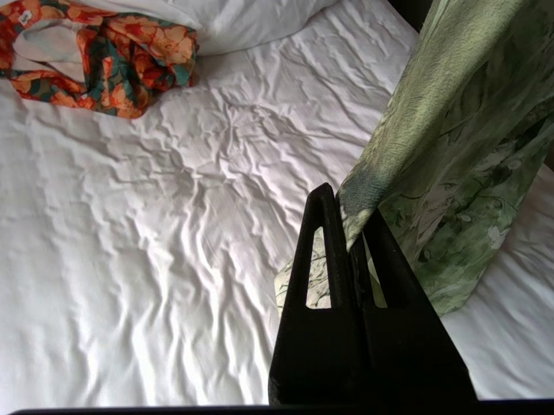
> Is the point at (x=124, y=280) nearer to the camera than the point at (x=242, y=396), or the other way round?
[1] the point at (x=124, y=280)
[2] the point at (x=242, y=396)
2
> How much is the distance from the point at (x=268, y=253) to the point at (x=124, y=280)?
[1] 6 cm
[2] 12 cm
[3] 24 cm
3
> need distance the point at (x=199, y=329) to the point at (x=53, y=252)
[1] 47 cm
[2] 29 cm
2
> Which is the far one, the point at (x=125, y=168) or the point at (x=199, y=329)?
[1] the point at (x=125, y=168)
[2] the point at (x=199, y=329)
1
> Calculate the distance from the point at (x=283, y=210) to the point at (x=242, y=396).
[1] 63 cm
[2] 32 cm
2
> Quick one: depth of the point at (x=268, y=253)?
[1] 45 cm
[2] 65 cm
2
> What's the range from the camera to the point at (x=283, y=210)?
[1] 22 cm
[2] 32 cm
[3] 47 cm
[4] 69 cm
4
> Depth reading at the point at (x=53, y=252)?
[1] 65 cm
[2] 38 cm
1
